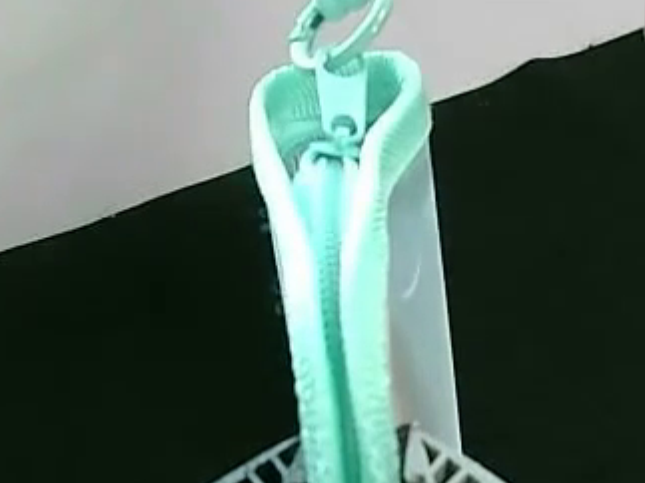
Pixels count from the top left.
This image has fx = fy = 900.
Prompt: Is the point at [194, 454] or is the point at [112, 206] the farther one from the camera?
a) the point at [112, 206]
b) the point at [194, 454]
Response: a)

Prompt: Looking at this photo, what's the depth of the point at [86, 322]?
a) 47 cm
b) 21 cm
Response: a)

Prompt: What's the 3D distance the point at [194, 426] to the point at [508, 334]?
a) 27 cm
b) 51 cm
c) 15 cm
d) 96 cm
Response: c)

